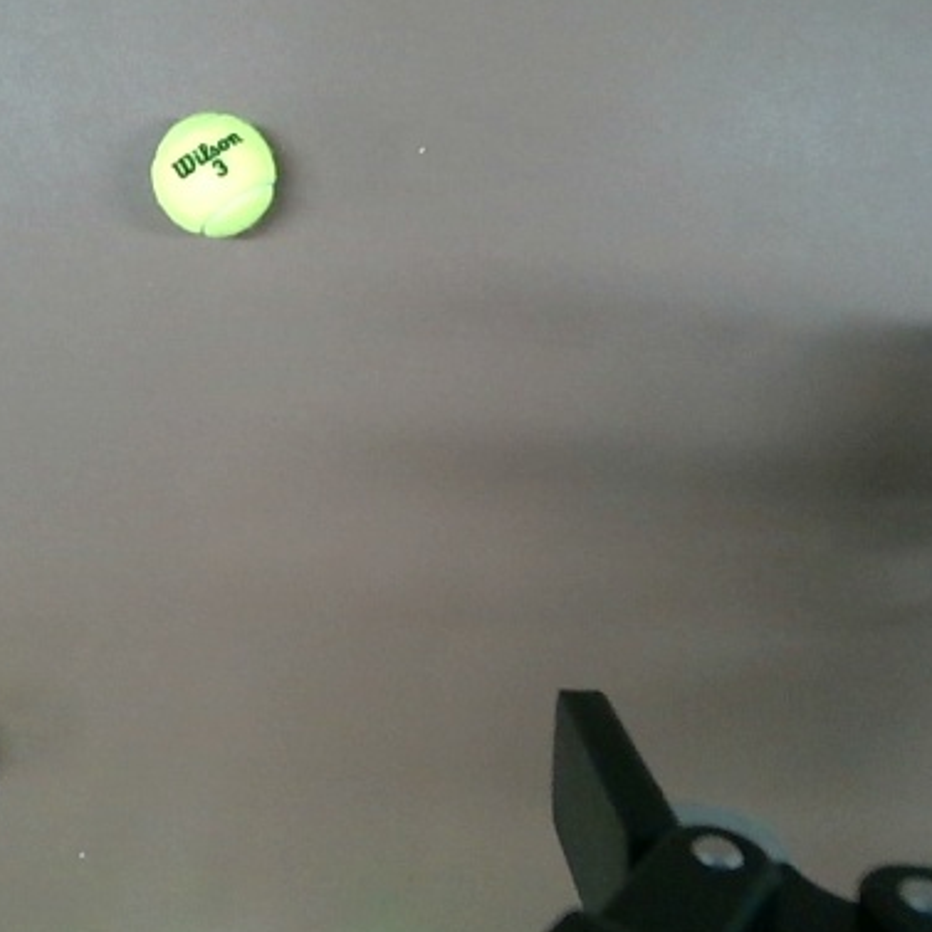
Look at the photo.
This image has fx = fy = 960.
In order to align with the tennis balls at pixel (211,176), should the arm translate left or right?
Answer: left
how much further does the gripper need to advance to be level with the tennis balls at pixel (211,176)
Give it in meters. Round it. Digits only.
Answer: 0.36
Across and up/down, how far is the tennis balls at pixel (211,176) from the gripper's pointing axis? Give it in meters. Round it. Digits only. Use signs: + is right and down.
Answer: [-0.06, -0.14]
